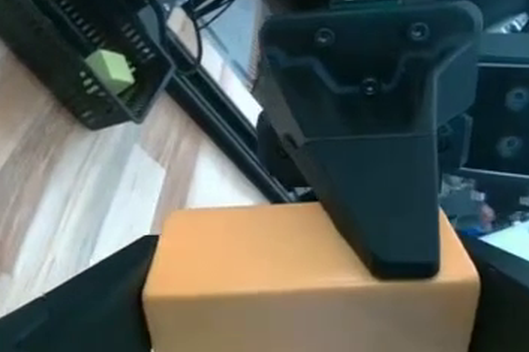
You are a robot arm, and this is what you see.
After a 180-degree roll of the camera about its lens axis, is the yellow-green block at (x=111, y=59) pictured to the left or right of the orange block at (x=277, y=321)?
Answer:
Right.
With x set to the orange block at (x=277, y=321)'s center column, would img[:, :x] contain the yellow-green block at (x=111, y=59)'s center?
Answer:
Yes.
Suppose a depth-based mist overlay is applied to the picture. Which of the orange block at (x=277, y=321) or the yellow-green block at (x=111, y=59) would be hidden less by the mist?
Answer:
The orange block.
